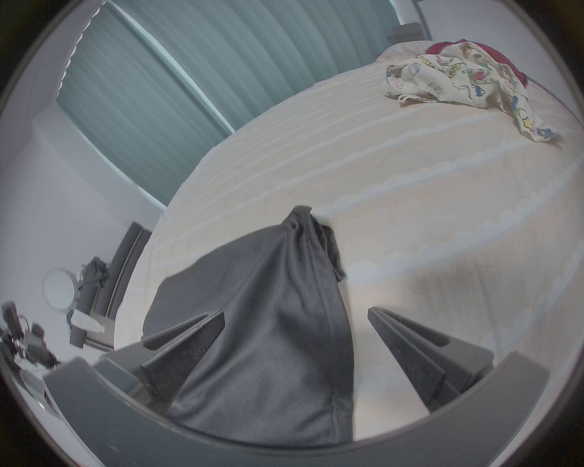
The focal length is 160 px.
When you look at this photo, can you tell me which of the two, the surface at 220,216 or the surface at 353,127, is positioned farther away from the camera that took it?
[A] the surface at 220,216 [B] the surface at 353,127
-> A
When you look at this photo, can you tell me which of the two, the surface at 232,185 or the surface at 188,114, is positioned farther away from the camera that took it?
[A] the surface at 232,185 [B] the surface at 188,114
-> B
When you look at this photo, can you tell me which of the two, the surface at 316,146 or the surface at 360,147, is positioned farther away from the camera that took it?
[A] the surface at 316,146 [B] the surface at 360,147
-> A
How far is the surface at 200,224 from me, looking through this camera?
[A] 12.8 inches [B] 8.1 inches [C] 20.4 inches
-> A
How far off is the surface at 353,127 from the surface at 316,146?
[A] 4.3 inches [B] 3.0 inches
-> B
